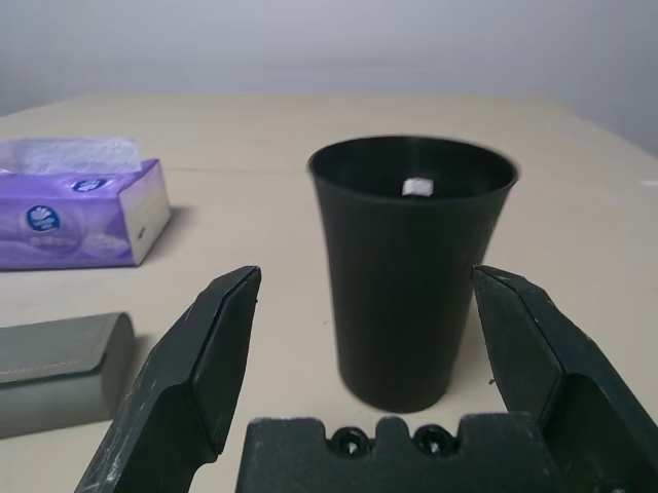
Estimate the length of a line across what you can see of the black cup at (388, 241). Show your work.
Actual span ≈ 12.9 cm
Edge pixels: (343, 378), (423, 138)
Apparent span = sqrt((423 - 343)^2 + (378 - 138)^2) = 253 px
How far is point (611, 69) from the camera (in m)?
0.991
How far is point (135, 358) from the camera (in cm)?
23.1
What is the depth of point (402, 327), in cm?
16.6
